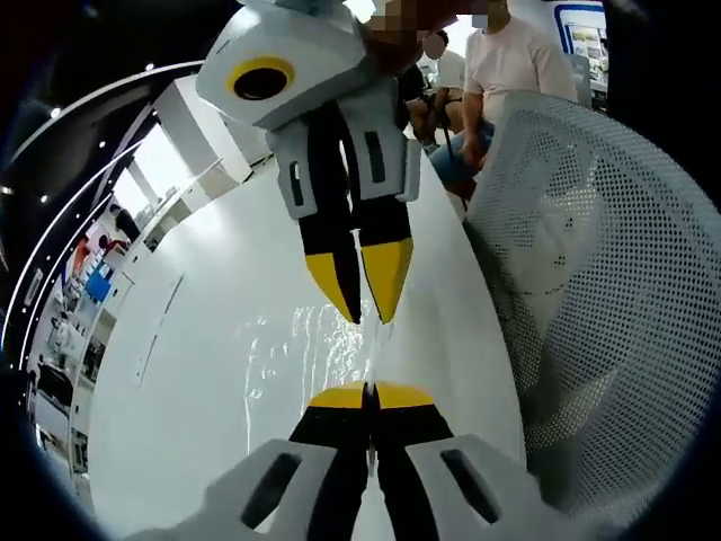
Between point (222, 178) and point (551, 357), the one that comes first in depth is point (551, 357).
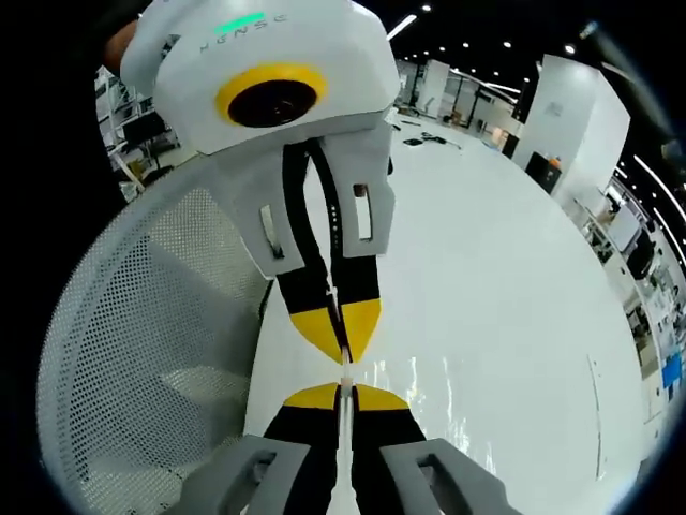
Between point (461, 204) and point (359, 349), the one that comes first in depth is point (359, 349).
